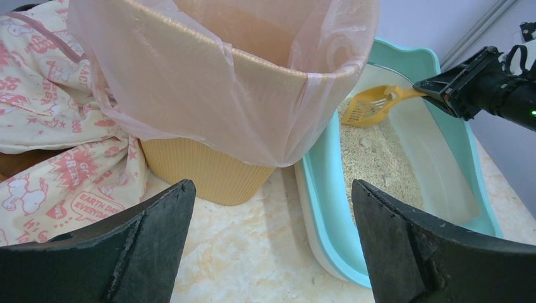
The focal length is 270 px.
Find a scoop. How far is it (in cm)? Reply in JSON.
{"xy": [373, 102], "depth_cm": 55.7}
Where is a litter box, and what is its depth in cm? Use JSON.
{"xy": [434, 134], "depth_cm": 55.3}
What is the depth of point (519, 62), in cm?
39.8
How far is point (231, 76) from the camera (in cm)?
19.3
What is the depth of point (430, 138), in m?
0.56
